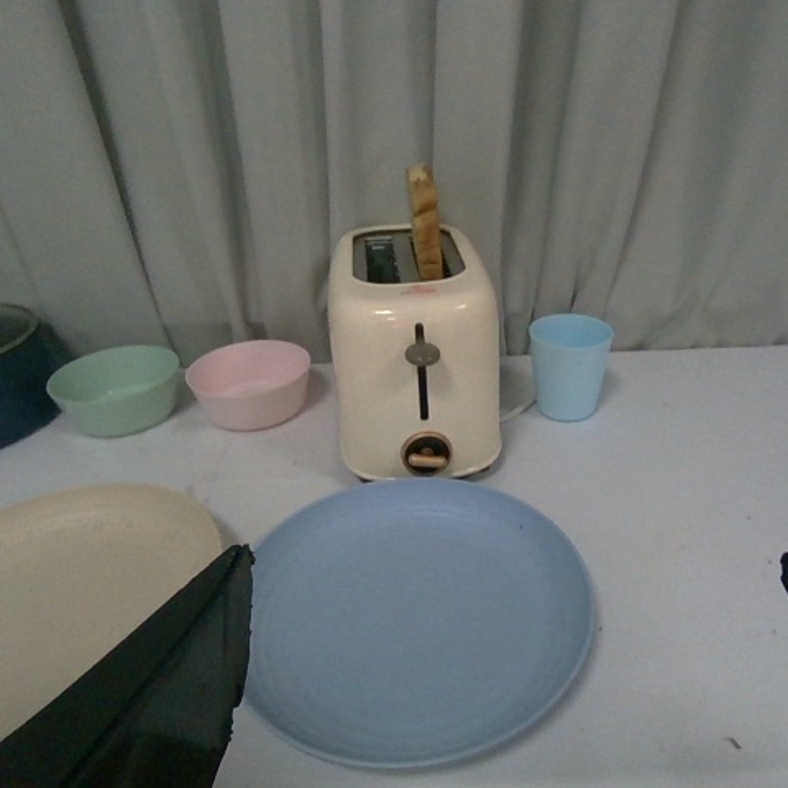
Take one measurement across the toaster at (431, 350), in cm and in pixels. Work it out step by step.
Actual span ≈ 12.3 cm
Opposite edges: (332, 353), (498, 349)
Apparent span = √((498 - 332)² + (353 - 349)²) = 166 px
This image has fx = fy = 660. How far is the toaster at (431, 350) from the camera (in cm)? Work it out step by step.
Distance from the camera = focal length · actual span / apparent span = 660 · 12.3 / 166 = 48.9 cm
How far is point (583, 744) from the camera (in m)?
0.34
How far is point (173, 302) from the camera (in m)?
0.68
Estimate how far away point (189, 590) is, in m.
0.08
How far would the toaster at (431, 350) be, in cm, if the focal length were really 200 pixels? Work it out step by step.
Distance from the camera = focal length · actual span / apparent span = 200 · 12.3 / 166 = 14.8 cm
